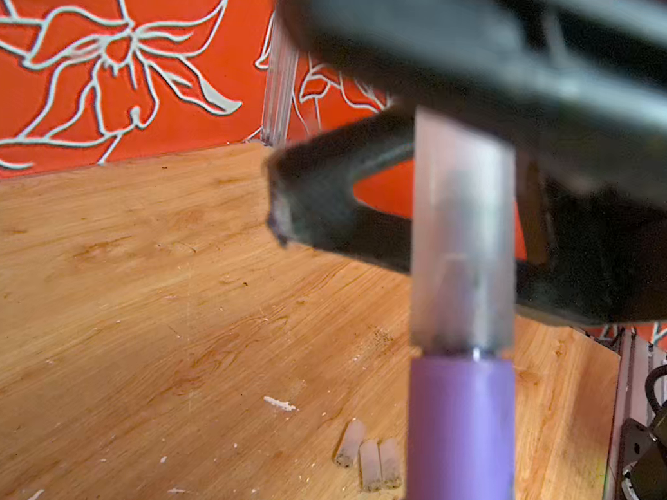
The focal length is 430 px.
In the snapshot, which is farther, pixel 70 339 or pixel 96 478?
pixel 70 339

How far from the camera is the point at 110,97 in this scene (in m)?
0.679

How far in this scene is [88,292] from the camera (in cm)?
47.5

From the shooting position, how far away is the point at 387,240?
8.6cm

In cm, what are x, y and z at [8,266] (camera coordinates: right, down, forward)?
(-28.3, 1.7, 48.7)

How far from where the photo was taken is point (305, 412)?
0.396 metres

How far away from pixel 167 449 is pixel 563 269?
0.340 meters

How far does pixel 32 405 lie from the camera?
1.227ft

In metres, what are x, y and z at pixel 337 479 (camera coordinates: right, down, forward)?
(0.006, 0.172, 0.349)

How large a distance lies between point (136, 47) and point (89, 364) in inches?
16.98

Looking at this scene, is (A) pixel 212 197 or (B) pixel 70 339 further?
(A) pixel 212 197

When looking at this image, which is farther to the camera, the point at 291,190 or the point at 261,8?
the point at 261,8

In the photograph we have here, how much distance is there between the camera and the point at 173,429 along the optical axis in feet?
1.214

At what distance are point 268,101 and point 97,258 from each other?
470 millimetres

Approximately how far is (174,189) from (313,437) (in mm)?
406

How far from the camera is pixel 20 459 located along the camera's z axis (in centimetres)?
34.0

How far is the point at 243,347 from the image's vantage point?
0.449m

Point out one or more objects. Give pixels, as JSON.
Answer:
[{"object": "purple pen", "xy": [460, 470]}, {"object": "clear pen cap", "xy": [461, 222]}]
